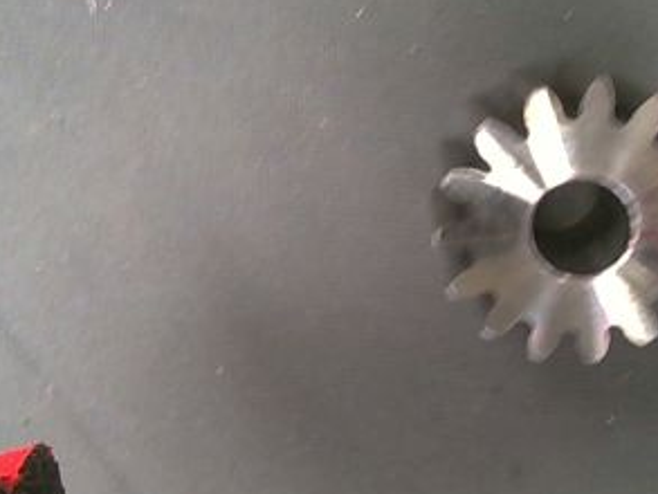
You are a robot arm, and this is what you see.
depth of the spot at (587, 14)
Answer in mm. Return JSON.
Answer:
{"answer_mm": 133}
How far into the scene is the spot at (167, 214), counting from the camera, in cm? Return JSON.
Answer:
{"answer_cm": 14.8}
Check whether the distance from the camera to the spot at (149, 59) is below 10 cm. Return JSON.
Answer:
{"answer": false}
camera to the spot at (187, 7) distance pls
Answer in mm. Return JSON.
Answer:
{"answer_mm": 138}
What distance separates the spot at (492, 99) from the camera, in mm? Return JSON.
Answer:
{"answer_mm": 138}
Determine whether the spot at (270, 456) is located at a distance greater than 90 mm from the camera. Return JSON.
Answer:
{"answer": true}
